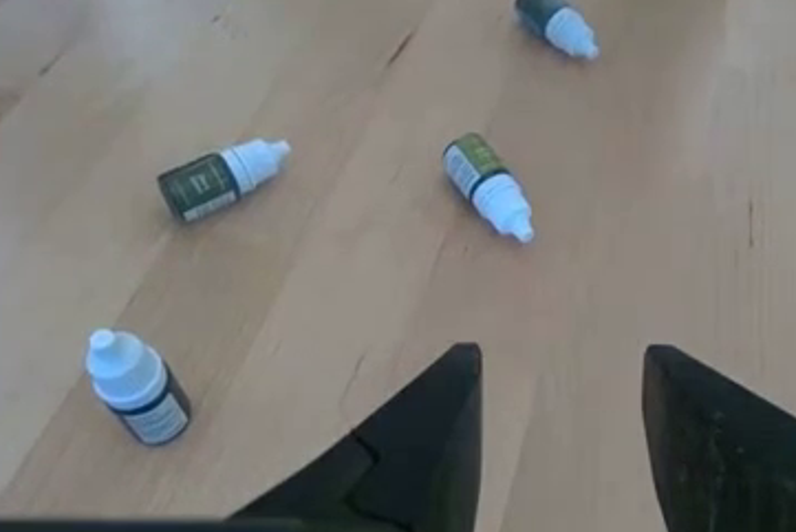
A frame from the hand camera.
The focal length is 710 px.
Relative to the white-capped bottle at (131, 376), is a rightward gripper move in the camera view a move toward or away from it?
Away from
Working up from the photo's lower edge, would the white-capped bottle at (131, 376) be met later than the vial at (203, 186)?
No
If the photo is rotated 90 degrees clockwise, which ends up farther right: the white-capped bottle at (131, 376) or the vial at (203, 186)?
The vial
